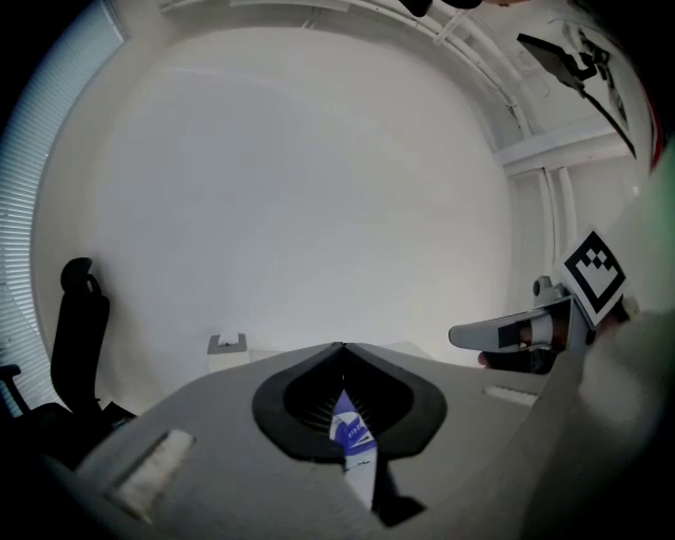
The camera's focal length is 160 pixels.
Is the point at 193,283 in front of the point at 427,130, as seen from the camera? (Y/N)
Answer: Y
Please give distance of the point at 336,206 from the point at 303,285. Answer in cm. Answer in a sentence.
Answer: Measured in 3D, the distance from the point at 336,206 to the point at 303,285 is 28 centimeters.
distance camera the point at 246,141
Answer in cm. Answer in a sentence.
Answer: In camera coordinates, the point at 246,141 has a depth of 42 centimeters.
